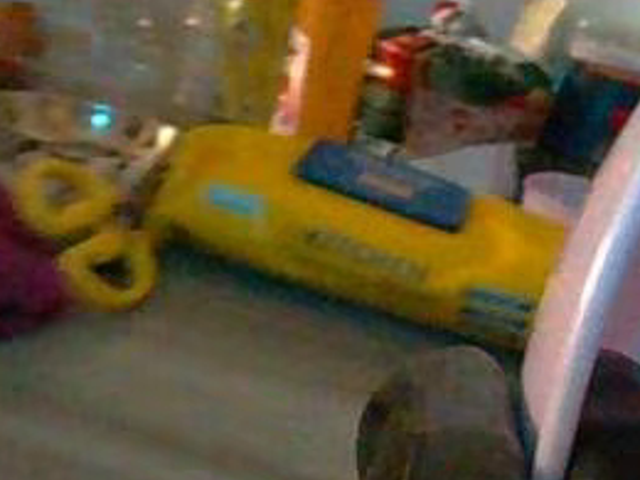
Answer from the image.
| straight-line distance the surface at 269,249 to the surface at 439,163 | 8.9 in. |
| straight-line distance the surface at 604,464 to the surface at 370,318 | 17.6 in. |
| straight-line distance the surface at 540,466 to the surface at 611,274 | 0.6 in. |
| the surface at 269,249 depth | 20.1 in. |
